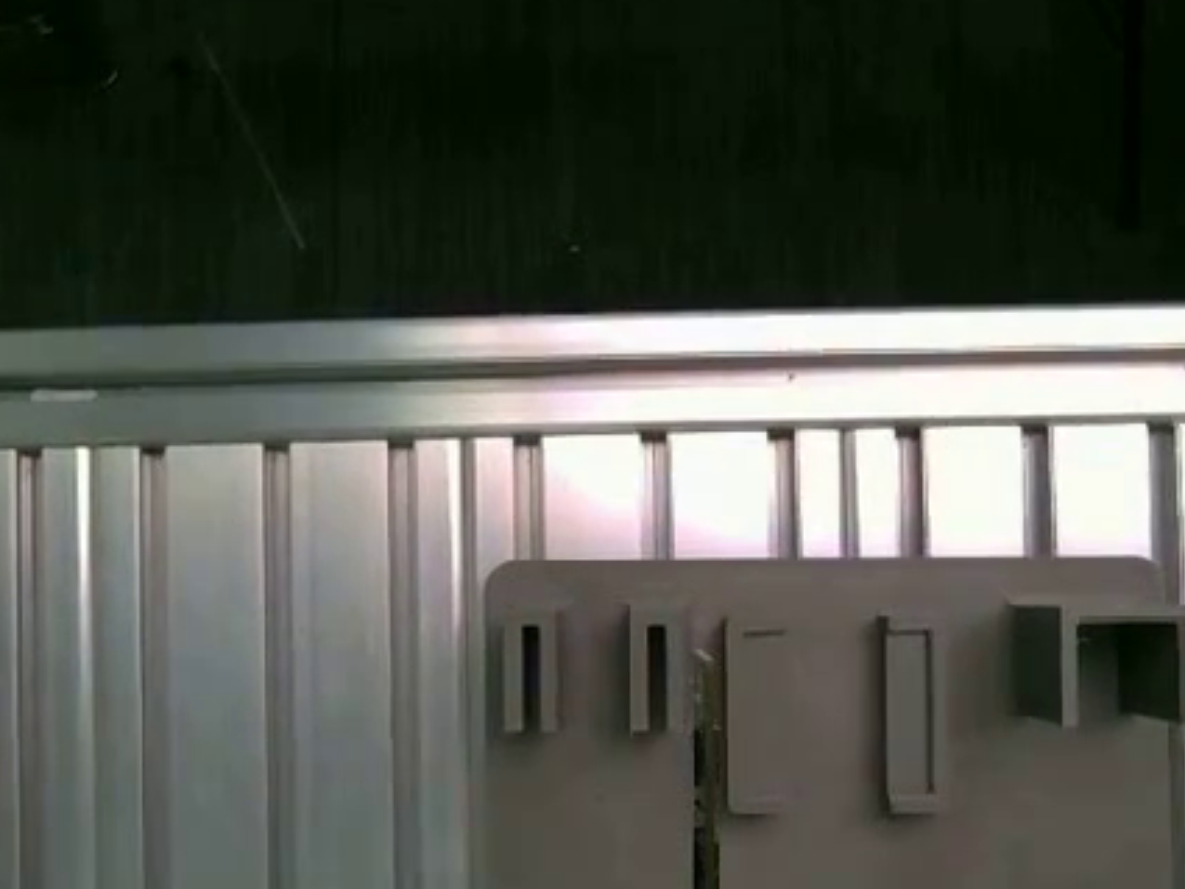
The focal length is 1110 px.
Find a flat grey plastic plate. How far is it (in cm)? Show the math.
Position in the image: (966, 868)
Edges: (489, 866), (1178, 866)
Apparent size = 1178 - 489 = 689 px
True size ≈ 20.9 cm
Depth = focal length · true size / apparent size = 1110 · 20.9 / 689 = 33.7 cm
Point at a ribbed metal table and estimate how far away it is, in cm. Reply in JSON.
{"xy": [185, 728], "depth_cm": 34.3}
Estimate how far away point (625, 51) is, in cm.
113.4
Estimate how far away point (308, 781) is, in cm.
34.3
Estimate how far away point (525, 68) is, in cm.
113.4
